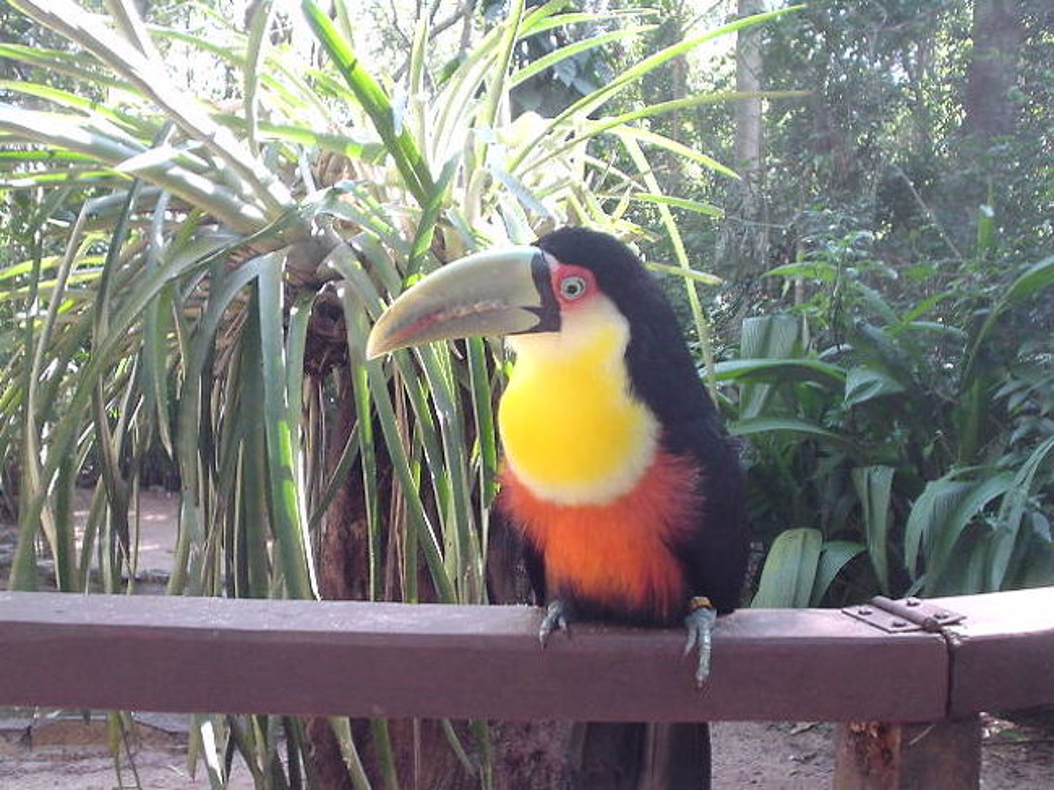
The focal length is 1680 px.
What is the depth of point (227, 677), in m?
1.03
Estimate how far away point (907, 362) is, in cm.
232.8
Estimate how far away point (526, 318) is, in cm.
122.5
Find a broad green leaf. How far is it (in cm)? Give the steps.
Position in the image: (780, 372)
Edge pixels: (715, 369), (844, 373)
Size in the image = sqrt((844 - 715)**2 + (373 - 369)**2) = 129 px
Physical size ~ 18.0 cm
Distance from the camera = focal length * physical size / size in the image = 1680 * 18.0 / 129 = 234.4 cm
